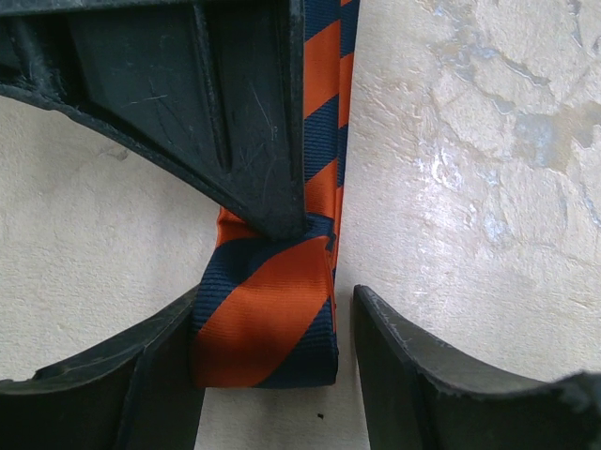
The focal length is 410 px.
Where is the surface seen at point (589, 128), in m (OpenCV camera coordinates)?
(0.125, -0.042, 0.173)

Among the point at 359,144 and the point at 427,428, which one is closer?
the point at 427,428

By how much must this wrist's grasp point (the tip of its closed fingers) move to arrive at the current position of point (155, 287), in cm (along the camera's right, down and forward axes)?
(-4.9, -0.1, 0.5)

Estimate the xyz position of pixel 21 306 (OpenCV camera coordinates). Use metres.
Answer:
(-0.104, 0.030, 0.150)

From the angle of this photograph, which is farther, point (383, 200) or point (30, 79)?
point (383, 200)

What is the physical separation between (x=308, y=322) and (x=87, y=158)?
113mm

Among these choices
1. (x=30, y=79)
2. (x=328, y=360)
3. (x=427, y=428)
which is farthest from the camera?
(x=328, y=360)

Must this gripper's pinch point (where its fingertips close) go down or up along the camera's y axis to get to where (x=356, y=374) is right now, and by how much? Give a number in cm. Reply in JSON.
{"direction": "down", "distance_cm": 3.1}

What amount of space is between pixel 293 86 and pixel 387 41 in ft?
0.362

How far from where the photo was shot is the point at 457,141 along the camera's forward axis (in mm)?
169

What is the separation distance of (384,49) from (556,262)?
0.374 ft

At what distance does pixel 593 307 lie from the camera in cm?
16.0

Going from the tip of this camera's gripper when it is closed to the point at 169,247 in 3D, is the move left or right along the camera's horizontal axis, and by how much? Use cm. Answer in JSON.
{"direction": "left", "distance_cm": 4.4}

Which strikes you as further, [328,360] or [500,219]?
[500,219]

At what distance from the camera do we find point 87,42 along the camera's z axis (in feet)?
0.268

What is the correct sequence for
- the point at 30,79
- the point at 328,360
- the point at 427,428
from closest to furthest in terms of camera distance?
the point at 427,428 < the point at 30,79 < the point at 328,360

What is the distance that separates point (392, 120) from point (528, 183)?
0.204 ft

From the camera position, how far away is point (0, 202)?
155mm

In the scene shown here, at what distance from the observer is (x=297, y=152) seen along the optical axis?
0.311 ft

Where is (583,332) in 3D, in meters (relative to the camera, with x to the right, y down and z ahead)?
(0.113, 0.043, 0.159)

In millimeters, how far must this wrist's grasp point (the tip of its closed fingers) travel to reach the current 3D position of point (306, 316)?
42

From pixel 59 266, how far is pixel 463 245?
0.514ft

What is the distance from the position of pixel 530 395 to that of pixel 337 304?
0.383 feet

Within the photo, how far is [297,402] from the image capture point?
0.149 meters

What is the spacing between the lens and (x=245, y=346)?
108mm

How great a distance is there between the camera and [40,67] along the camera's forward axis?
0.083 m

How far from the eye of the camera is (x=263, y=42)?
0.080 meters
